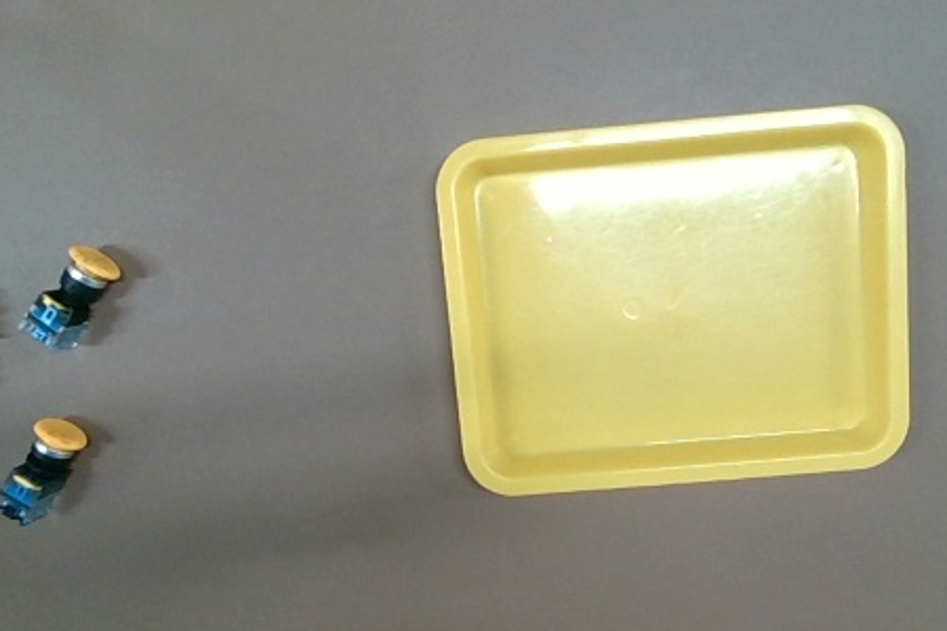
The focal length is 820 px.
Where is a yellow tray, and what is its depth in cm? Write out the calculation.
Location: (678, 291)
Opposite edges: (451, 320), (904, 282)
Span in the image = sqrt((904 - 451)^2 + (320 - 282)^2) = 455 px
Physical span ≈ 33.0 cm
Distance = focal length * physical span / span in the image = 820 * 33.0 / 455 = 59.5 cm
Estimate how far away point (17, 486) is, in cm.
63.0
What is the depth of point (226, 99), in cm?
60.7
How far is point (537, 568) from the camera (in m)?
0.653
